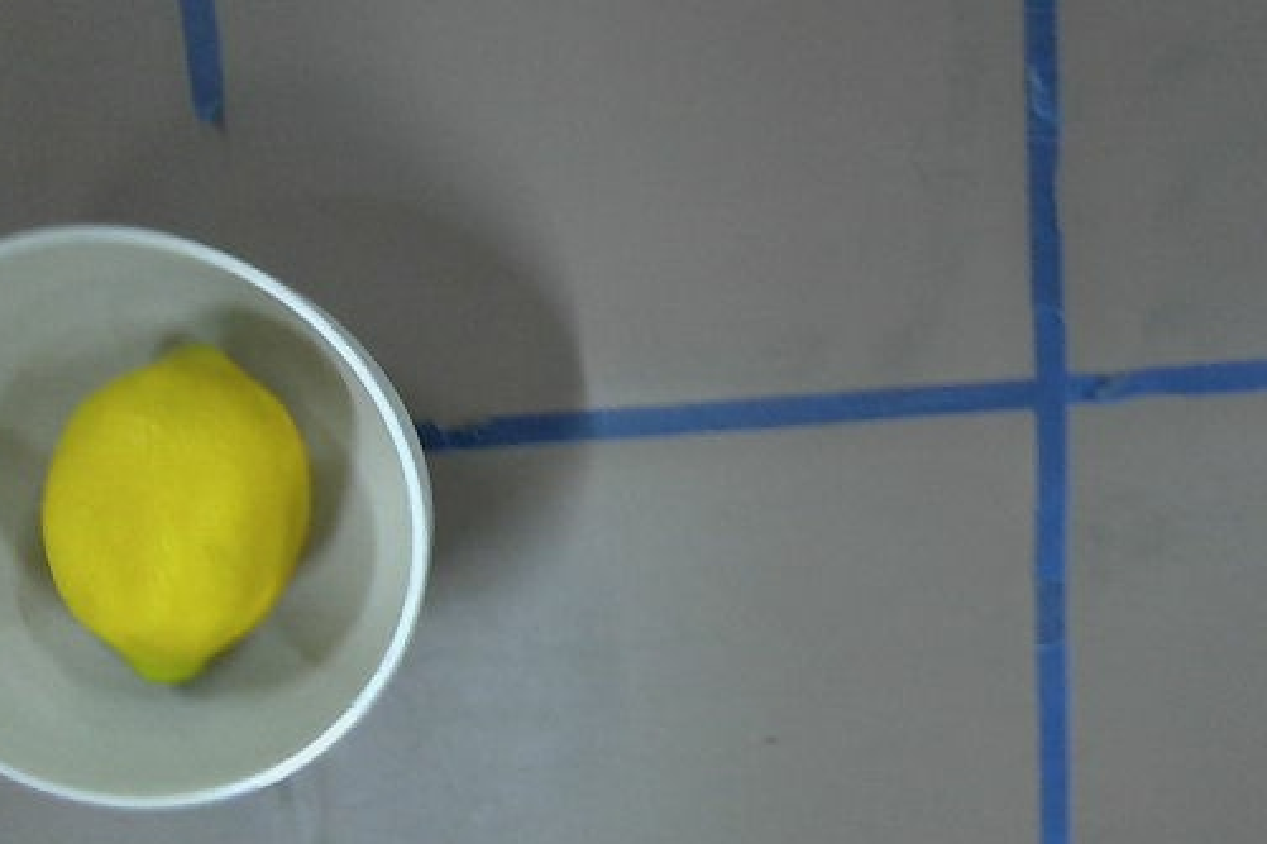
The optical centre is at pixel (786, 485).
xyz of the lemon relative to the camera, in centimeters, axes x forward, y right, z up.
(30.5, -15.8, 0.0)
